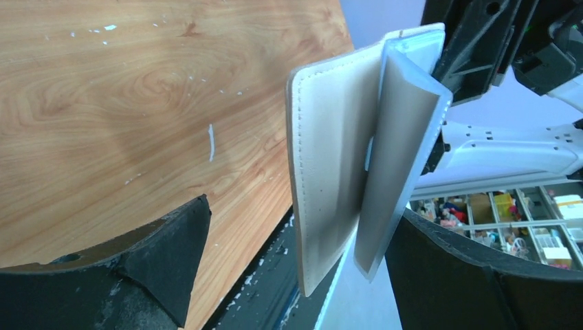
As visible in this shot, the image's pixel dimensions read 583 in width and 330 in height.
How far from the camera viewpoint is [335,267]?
1.338 feet

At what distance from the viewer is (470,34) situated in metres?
0.188

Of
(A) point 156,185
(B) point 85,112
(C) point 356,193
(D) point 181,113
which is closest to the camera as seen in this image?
(C) point 356,193

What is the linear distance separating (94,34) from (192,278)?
0.168 metres

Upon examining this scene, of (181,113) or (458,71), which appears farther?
(181,113)

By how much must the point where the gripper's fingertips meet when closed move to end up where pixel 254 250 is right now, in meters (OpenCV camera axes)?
(-0.039, 0.060, 0.129)

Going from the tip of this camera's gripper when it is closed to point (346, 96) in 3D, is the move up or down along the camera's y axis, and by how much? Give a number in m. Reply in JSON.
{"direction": "up", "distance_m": 0.043}

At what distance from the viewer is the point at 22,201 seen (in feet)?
0.469

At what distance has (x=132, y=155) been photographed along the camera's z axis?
194mm

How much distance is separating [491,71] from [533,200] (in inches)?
229.71

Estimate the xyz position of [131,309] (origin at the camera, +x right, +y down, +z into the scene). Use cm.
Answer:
(-4.3, 3.6, 7.6)

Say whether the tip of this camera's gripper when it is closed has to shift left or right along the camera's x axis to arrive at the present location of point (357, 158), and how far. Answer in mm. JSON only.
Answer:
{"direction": "right", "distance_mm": 28}

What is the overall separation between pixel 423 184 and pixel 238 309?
661 mm

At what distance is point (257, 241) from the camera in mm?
285

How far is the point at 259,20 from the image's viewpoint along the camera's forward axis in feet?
1.167

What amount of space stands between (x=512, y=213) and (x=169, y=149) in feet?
18.359

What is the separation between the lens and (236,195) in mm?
271

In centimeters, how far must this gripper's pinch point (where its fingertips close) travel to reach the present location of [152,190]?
11.1

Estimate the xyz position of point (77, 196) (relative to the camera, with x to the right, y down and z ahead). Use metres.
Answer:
(-0.122, 0.016, 0.163)

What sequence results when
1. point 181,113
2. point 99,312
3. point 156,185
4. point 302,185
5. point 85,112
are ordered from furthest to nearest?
point 181,113 → point 156,185 → point 85,112 → point 302,185 → point 99,312

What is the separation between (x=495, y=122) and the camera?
0.699 metres

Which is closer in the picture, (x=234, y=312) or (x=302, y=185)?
(x=302, y=185)

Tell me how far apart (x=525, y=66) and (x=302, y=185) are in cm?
30.4

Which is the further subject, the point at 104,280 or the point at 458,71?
the point at 458,71

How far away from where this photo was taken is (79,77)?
0.572 feet

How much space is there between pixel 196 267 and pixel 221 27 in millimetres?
250

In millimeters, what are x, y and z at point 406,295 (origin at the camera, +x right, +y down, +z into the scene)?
(40, 47, 108)
